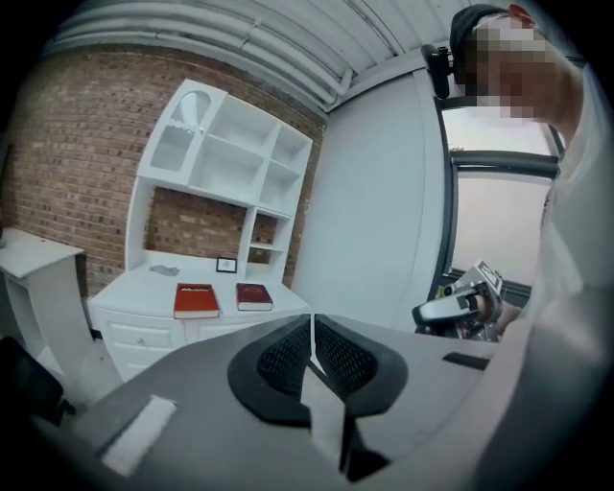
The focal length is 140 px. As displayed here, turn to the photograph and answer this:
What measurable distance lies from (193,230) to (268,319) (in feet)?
2.748

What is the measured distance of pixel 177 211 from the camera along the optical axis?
0.803 metres

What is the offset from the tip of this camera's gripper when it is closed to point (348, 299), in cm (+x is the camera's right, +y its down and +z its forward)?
(26.7, 33.4, 86.7)

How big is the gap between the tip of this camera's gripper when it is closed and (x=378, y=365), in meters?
0.066

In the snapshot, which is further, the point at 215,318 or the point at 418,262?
the point at 418,262

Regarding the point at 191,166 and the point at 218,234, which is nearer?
the point at 191,166

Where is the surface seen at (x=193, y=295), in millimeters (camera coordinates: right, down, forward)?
(-490, 214, 499)

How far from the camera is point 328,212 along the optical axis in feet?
4.123

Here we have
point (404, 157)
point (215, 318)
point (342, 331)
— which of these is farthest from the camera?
point (404, 157)

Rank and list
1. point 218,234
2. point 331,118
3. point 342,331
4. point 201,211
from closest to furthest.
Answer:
point 342,331 → point 201,211 → point 218,234 → point 331,118

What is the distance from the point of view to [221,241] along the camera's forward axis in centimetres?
102.7

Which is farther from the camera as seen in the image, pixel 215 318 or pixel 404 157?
pixel 404 157

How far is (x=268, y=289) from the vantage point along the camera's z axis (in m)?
0.886

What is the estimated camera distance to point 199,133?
0.561 metres

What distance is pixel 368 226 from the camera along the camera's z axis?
3.102ft

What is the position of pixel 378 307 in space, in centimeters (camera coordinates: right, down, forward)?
(42.2, 38.4, 80.8)

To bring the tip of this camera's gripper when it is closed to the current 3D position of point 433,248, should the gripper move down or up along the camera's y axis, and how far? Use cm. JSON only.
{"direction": "up", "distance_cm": 3.4}

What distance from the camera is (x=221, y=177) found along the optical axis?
2.941 ft

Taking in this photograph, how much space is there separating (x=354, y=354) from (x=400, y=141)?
125.0cm

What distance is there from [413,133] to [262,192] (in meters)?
1.203

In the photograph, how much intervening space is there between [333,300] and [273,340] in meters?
1.096

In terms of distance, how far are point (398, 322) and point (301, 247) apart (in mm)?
1055

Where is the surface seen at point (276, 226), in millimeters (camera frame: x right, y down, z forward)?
(-277, -155, 1200)

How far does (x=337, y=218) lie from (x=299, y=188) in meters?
0.382

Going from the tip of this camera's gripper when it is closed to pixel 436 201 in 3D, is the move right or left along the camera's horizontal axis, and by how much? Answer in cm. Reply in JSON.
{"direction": "right", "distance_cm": 67.5}

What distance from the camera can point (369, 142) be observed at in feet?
3.289

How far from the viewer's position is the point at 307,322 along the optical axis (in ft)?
0.325
